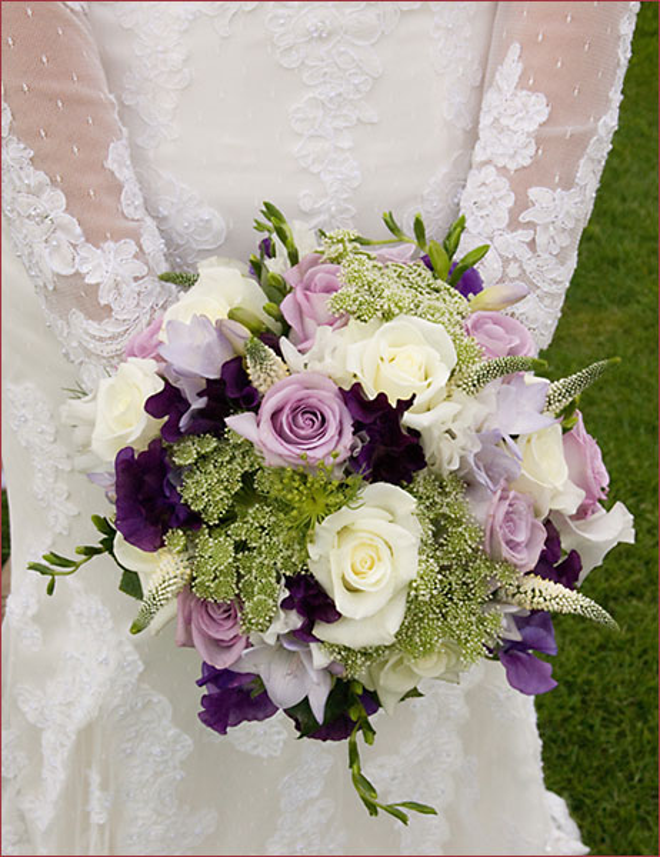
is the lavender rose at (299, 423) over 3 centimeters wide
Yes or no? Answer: yes
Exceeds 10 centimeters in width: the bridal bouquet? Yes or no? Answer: yes
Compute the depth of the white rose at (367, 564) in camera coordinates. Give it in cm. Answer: 67.7 centimeters
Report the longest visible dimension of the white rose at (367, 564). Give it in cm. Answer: 8.3 centimeters
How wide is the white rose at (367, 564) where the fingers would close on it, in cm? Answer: 5.4 centimeters
